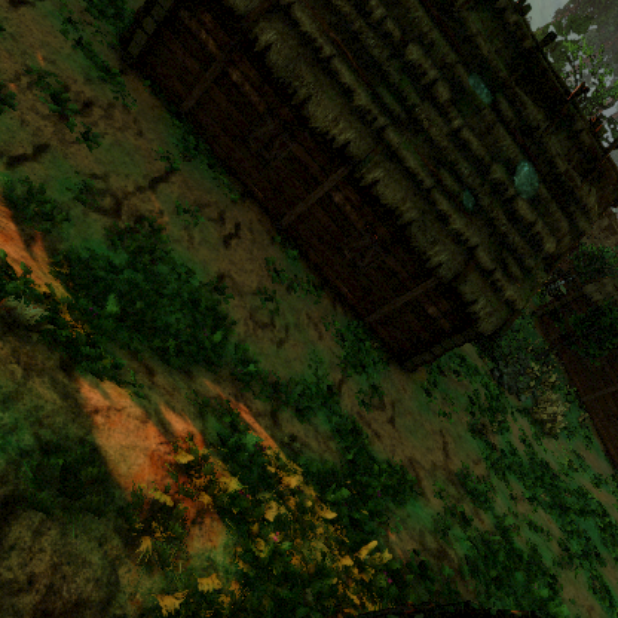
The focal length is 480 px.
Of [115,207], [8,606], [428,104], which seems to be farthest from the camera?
[428,104]

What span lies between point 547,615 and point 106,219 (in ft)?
43.4

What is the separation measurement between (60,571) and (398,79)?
12.3m

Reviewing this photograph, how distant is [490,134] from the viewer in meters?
13.1

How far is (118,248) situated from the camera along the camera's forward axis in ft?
30.4

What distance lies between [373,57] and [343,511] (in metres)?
10.6

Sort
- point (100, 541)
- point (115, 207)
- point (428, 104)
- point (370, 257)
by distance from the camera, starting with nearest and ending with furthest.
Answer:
point (100, 541) < point (115, 207) < point (428, 104) < point (370, 257)

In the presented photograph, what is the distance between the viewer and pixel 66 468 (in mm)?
4134

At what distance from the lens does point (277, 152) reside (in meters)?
13.2

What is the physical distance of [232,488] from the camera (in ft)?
19.2

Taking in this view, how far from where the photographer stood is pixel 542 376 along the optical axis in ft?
83.1

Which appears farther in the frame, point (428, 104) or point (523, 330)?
point (523, 330)

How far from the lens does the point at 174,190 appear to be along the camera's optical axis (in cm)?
1143

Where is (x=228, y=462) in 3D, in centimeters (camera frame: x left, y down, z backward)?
(116, 222, -676)

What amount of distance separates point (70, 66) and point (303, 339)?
8.24 meters

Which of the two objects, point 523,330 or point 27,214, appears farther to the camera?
point 523,330

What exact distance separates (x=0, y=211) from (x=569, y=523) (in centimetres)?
1887

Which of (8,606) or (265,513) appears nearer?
(8,606)

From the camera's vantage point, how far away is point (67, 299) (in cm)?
704

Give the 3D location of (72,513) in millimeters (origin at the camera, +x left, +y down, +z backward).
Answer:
(2010, 1741, -3978)

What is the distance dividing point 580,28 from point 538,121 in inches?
2062

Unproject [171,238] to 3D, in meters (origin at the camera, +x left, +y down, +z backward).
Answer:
(3.01, -1.53, -10.54)

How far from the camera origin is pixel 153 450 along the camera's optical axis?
212 inches
